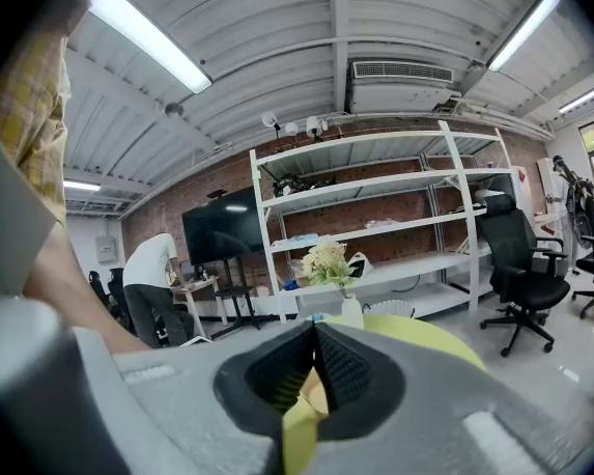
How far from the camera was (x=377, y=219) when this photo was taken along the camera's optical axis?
1.882 meters

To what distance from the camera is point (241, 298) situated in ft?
7.406

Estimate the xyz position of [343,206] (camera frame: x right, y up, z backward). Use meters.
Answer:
(0.610, 0.408, -1.987)

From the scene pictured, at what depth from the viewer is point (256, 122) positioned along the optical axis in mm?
2219

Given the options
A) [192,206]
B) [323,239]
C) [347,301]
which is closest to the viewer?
[347,301]

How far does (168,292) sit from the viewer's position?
4.161ft

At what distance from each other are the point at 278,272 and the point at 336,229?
3.296ft

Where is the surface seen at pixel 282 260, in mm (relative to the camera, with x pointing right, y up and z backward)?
(-206, -326, -2177)

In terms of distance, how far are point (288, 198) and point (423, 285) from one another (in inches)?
81.27

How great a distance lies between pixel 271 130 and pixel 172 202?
2361 millimetres

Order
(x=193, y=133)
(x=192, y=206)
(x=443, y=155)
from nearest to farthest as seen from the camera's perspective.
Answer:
(x=443, y=155), (x=193, y=133), (x=192, y=206)

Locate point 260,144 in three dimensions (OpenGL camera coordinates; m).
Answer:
(-0.586, 1.462, -2.273)

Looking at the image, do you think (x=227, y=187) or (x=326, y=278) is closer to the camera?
(x=326, y=278)

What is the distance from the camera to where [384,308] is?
1.158 meters

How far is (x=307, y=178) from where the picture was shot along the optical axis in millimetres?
2078

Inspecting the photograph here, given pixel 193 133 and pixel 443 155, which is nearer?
pixel 443 155

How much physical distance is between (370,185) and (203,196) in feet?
8.533

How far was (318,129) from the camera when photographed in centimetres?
147.2

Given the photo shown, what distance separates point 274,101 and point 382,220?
7.349 feet

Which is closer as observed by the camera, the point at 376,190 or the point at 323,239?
the point at 323,239

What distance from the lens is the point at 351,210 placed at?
6.437ft

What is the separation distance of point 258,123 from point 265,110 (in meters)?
0.302

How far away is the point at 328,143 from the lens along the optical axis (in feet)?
4.447
